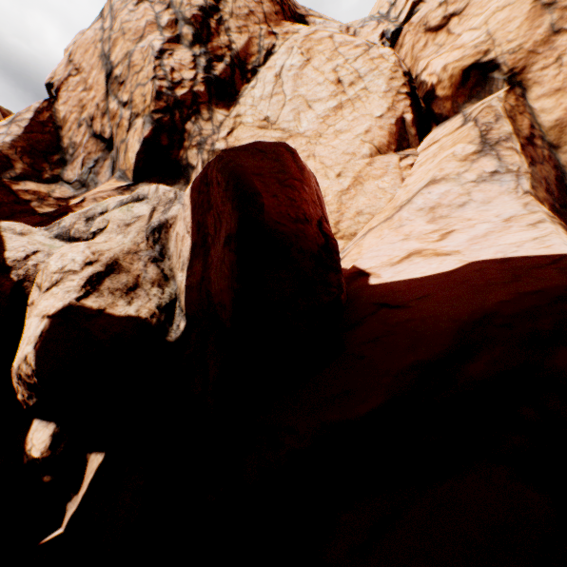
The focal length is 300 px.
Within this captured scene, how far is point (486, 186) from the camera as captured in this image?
9225mm

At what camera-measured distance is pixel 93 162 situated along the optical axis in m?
19.3

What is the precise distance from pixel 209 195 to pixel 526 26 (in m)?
15.6

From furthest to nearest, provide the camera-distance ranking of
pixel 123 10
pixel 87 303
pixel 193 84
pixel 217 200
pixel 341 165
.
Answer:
pixel 123 10
pixel 193 84
pixel 341 165
pixel 87 303
pixel 217 200

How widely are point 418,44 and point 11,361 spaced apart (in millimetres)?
23907

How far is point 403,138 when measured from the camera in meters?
14.9

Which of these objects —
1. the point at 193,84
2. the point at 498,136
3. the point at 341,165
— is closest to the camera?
the point at 498,136

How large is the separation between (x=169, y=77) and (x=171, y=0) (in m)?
6.21

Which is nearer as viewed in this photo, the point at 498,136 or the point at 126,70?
the point at 498,136

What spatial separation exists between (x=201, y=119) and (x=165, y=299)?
549 inches

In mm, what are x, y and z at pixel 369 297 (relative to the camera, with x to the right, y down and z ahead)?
(1619, 260, 5731)

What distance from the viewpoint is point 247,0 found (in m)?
19.6

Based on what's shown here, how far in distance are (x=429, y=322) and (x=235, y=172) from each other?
11.1 feet

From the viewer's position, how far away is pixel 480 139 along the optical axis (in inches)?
411

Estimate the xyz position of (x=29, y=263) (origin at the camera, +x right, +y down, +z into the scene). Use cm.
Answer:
(-702, -54, 837)

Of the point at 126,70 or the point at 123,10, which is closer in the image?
the point at 126,70

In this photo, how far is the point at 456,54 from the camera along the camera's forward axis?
552 inches

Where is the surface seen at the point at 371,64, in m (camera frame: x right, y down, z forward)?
(4.89, -12.17, 17.07)

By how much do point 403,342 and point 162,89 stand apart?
18284 millimetres

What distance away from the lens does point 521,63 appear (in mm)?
12067

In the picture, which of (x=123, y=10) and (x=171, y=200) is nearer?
(x=171, y=200)

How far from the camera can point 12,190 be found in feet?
56.2

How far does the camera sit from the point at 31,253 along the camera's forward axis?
8.65 metres
